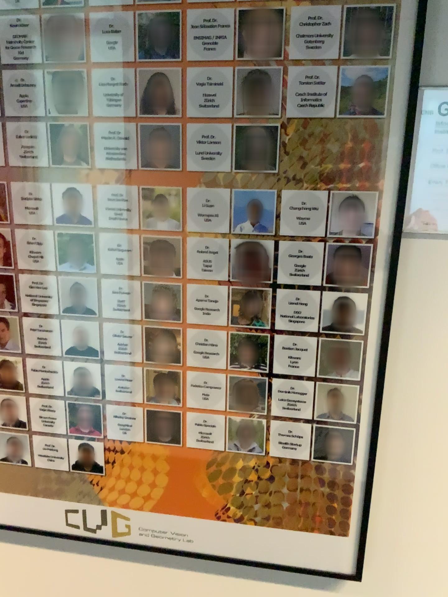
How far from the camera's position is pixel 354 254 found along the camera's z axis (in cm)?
79

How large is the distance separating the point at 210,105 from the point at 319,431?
571mm

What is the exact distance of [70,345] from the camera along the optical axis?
91 cm

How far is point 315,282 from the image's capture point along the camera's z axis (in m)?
0.81

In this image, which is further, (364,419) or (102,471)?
(102,471)

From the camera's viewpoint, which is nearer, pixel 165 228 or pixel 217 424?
pixel 165 228

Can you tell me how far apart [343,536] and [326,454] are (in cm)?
17

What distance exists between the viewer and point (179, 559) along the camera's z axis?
40.0 inches

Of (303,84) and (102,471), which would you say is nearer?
(303,84)

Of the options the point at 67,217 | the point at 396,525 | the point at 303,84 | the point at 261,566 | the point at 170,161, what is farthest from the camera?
the point at 261,566

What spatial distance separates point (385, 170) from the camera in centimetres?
75

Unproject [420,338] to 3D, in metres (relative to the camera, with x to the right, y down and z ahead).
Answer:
(0.33, 0.08, 0.83)

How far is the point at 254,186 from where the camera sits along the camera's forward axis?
786 mm

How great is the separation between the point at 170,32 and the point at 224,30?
3.2 inches

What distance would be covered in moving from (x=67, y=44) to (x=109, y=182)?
0.71 feet

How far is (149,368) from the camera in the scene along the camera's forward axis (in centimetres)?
90

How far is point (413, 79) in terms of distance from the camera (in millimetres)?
729

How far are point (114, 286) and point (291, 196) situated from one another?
34 centimetres

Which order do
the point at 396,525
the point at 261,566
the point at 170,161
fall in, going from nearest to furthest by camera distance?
the point at 170,161 < the point at 396,525 < the point at 261,566

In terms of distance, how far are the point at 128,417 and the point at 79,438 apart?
0.11m

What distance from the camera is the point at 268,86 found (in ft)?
2.45

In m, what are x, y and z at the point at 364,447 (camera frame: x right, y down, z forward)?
(0.25, 0.27, 0.87)

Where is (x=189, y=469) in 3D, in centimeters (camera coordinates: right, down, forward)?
(-6, 33, 93)
